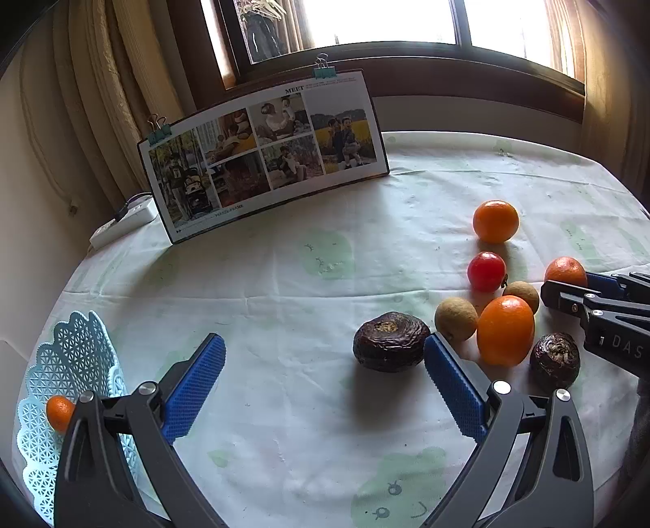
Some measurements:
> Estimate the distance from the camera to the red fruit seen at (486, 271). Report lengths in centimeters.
approx. 14.3 cm
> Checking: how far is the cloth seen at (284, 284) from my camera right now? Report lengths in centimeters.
approx. 19.5 cm
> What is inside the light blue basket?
A small orange fruit is in the light blue basket.
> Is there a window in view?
Yes, there is a window in view.
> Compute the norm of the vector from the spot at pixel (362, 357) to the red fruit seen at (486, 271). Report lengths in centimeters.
approx. 10.2 cm
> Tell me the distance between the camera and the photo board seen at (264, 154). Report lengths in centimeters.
approx. 26.3 cm
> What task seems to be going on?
Picking fruit into a basket.
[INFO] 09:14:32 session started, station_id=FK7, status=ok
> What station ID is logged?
The logged station ID is FK7.
